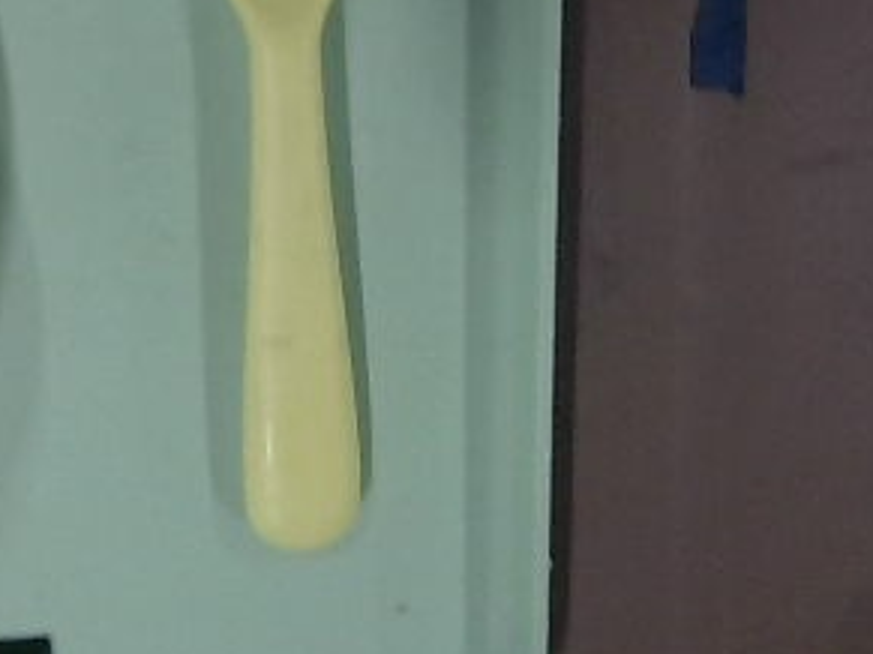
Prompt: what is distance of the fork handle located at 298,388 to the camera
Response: I'd estimate 25.8cm.

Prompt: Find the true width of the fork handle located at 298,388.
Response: About 1.7cm.

